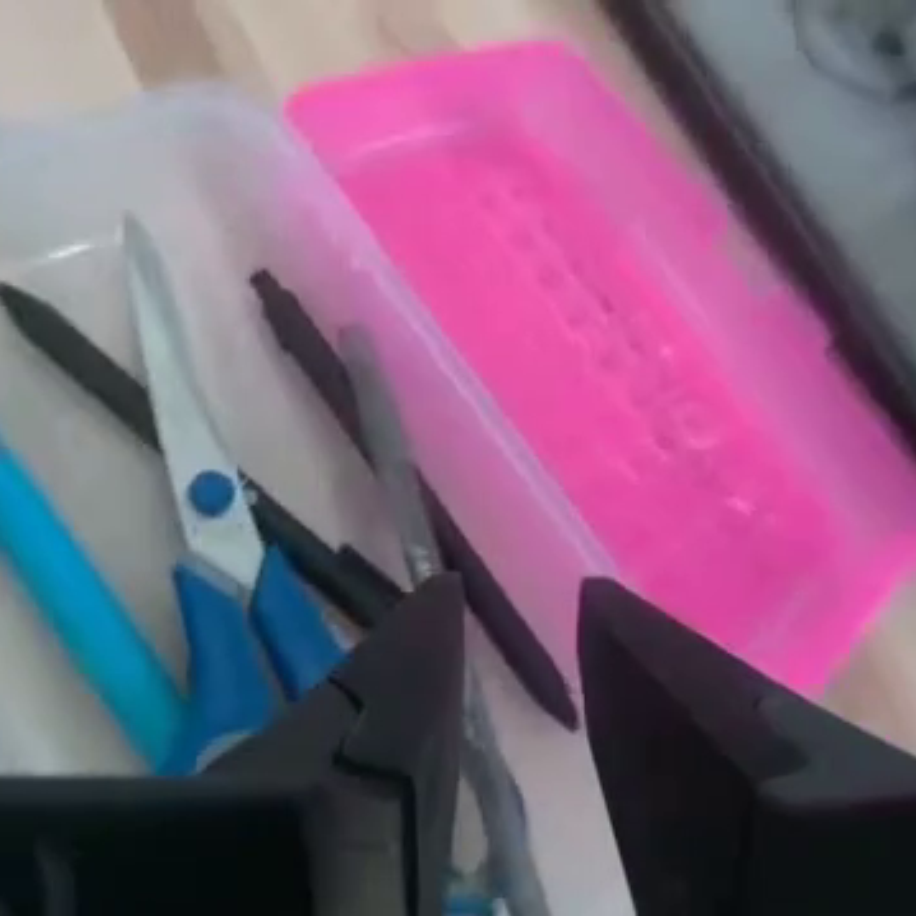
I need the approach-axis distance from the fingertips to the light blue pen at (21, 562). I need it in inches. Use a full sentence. The along-axis distance from the fingertips to the light blue pen at (21, 562) works out to 2.2 in.
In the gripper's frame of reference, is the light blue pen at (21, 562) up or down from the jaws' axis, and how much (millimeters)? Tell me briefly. Move 23 mm down.
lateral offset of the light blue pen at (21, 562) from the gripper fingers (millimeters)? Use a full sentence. The left/right displacement of the light blue pen at (21, 562) relative to the tool tip is 98 mm to the left.
